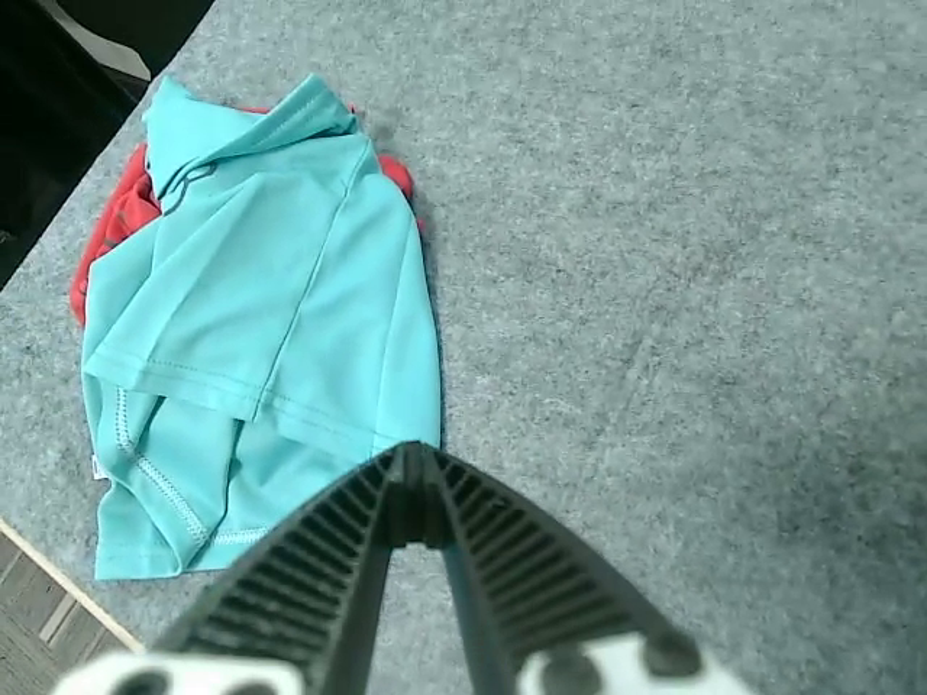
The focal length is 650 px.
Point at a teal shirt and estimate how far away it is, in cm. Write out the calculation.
Location: (261, 319)
Opposite edges: (83, 334), (431, 303)
Span in pixels = √((431 - 83)² + (334 - 303)²) = 349 px
Actual span ≈ 17.2 cm
Depth = focal length × actual span / span in pixels = 650 × 17.2 / 349 = 32.0 cm
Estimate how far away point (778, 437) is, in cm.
28.0
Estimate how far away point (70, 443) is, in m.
0.37
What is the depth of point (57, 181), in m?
1.07
